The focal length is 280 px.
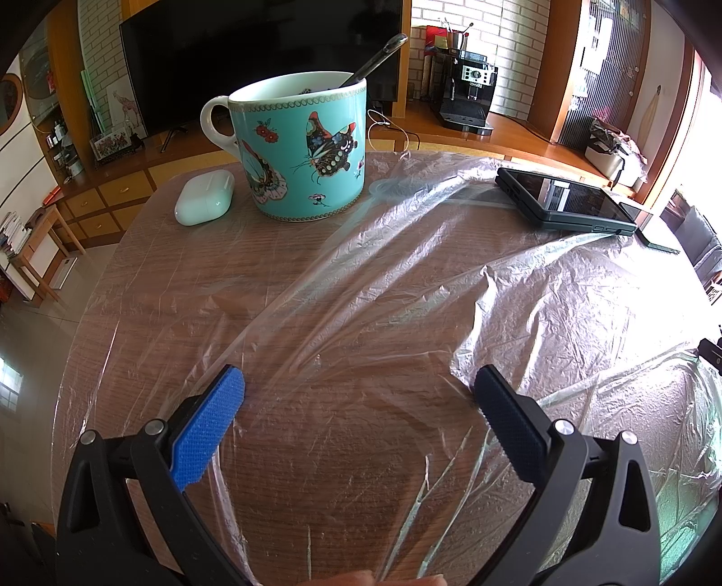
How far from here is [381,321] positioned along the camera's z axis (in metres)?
0.127

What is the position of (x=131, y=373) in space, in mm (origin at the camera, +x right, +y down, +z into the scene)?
(-122, 43, 107)

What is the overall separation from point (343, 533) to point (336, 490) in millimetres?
19

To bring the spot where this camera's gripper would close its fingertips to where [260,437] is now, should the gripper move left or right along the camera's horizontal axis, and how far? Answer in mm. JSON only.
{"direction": "left", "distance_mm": 39}

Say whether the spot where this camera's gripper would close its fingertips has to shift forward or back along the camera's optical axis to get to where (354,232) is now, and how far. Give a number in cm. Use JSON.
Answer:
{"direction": "forward", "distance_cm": 3.0}

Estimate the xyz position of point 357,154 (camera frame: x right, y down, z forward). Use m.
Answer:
(-0.001, -0.084, 0.151)

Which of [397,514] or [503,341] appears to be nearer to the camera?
[397,514]

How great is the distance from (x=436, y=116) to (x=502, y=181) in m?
1.112

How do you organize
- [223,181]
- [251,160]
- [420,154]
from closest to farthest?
1. [251,160]
2. [223,181]
3. [420,154]

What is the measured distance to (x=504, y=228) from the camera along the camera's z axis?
16.7 centimetres

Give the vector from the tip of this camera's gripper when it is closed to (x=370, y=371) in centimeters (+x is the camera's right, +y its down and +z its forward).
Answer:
(0.5, -0.2, -1.6)

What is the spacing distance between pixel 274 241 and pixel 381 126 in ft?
3.188

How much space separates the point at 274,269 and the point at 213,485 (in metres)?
0.112

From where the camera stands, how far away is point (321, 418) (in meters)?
0.102

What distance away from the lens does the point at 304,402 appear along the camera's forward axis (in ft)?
0.346

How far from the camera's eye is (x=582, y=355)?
0.376 feet

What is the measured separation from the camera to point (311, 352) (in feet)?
0.389

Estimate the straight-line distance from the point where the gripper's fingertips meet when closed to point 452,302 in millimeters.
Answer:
57

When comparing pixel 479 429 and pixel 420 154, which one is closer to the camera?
pixel 479 429

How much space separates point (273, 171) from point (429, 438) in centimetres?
15.4

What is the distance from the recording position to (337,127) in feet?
0.416

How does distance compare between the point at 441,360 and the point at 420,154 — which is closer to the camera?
the point at 441,360

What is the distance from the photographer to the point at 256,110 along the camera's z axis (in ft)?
0.359

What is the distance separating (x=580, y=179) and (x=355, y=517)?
1501 mm

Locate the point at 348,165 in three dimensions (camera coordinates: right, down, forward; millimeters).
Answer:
(-6, -76, 151)

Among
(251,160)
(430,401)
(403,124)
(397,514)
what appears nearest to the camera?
(397,514)

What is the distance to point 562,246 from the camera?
160 millimetres
